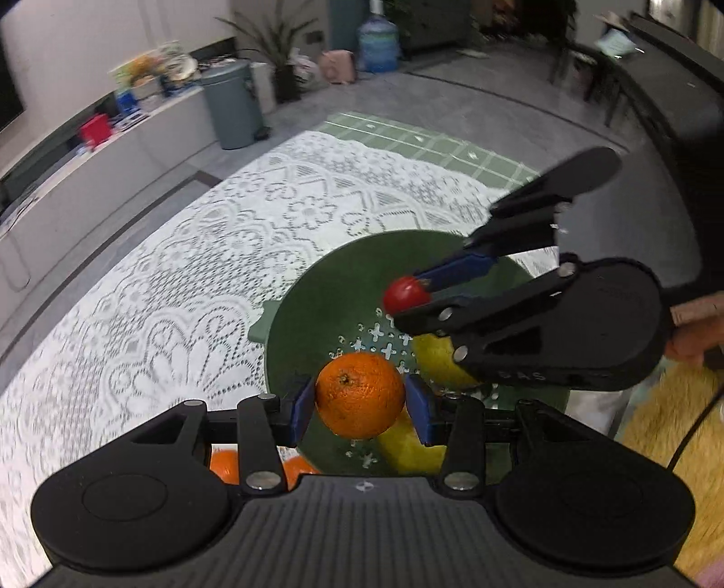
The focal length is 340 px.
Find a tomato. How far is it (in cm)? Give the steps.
Location: (406, 294)
Endpoints: (383, 300), (424, 286)
Apparent size = sqrt((424 - 383)^2 + (300 - 286)^2) = 43 px
Physical size: about 2.6 cm
Depth = focal length * physical size / apparent size = 340 * 2.6 / 43 = 20.6 cm
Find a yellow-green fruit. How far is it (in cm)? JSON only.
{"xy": [441, 362], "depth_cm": 22.6}
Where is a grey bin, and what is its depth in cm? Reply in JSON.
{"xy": [233, 106], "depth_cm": 124.0}
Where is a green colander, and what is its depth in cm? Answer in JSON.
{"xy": [317, 290], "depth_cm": 24.8}
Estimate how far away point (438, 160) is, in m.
0.47
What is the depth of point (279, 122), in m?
1.53
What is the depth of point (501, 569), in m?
0.04
